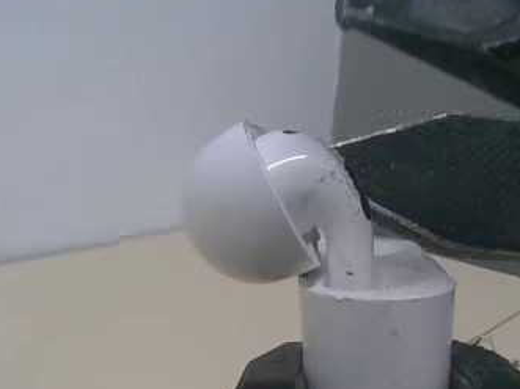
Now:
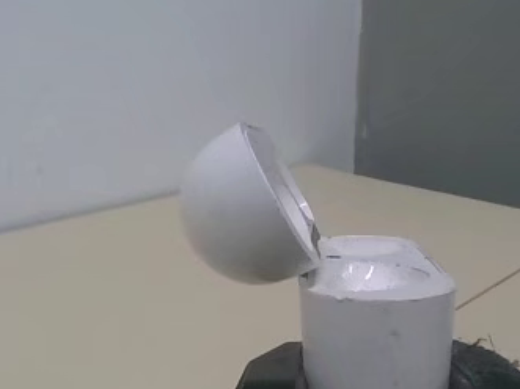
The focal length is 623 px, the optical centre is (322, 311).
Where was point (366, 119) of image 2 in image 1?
hidden
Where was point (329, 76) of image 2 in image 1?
[304, 128]
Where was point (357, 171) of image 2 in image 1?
hidden
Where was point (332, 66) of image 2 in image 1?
[307, 119]
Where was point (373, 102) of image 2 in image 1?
hidden
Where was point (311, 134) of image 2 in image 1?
hidden
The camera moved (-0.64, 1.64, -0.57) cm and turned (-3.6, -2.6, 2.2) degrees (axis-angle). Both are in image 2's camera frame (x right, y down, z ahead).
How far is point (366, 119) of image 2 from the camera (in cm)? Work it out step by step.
Match in image 1: hidden, so can't triangulate
Depth ≈ 85.4 cm
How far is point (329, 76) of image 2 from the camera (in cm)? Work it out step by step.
Match in image 1: (304, 128)
Lens distortion: small
Without the rotation = (304, 128) rotated by (3.6, 2.6, -2.2) degrees = (324, 85)
Shift in y = 85 − 76 = 9 px, too small to triangulate
Depth ≈ 81.3 cm
